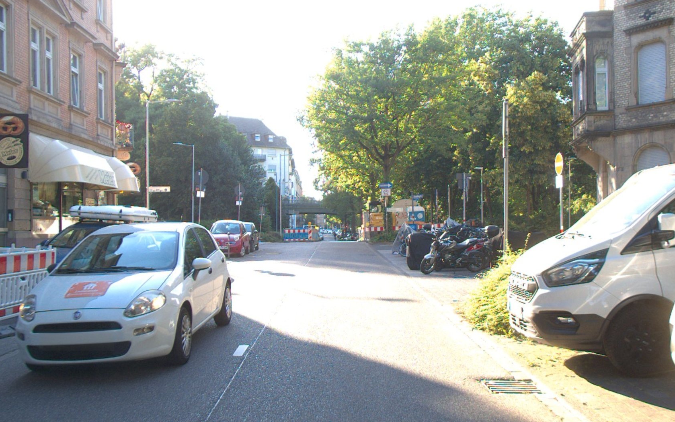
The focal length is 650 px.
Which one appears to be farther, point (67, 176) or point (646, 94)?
point (646, 94)

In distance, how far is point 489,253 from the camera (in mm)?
18449

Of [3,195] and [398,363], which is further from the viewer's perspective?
[3,195]

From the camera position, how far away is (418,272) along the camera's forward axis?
19251 mm

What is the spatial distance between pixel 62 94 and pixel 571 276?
67.0ft

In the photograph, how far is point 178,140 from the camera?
187 ft

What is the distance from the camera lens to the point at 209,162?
56.9m

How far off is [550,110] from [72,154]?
1288 inches

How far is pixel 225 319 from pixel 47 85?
1496 centimetres

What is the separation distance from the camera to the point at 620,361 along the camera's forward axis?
6191mm

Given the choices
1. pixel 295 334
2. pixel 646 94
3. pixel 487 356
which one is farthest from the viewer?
pixel 646 94

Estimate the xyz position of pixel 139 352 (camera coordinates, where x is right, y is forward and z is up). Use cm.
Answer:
(-199, 656, -136)

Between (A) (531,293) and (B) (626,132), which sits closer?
(A) (531,293)

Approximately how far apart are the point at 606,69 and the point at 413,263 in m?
12.1

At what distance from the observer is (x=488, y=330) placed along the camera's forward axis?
29.3ft

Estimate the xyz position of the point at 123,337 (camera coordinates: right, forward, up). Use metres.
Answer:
(-2.13, 6.52, -1.20)

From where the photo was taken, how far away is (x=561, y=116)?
4216cm

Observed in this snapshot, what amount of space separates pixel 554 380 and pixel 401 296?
6983 mm

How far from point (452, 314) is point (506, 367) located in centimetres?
374

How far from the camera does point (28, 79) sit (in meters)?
20.1

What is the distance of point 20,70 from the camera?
64.2 feet

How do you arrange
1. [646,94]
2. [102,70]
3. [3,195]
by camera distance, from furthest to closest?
[102,70], [646,94], [3,195]

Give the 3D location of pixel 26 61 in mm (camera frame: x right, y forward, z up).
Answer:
(-9398, 19899, 4299)
